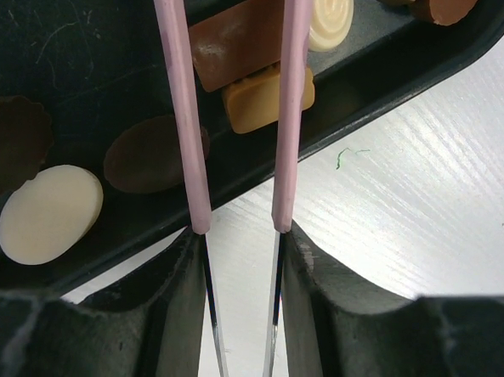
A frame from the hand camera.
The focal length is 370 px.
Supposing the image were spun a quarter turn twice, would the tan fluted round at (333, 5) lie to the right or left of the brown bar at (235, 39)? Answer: Left.
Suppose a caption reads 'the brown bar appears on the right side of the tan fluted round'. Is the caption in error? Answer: Yes.
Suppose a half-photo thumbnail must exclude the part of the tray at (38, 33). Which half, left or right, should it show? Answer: Right.
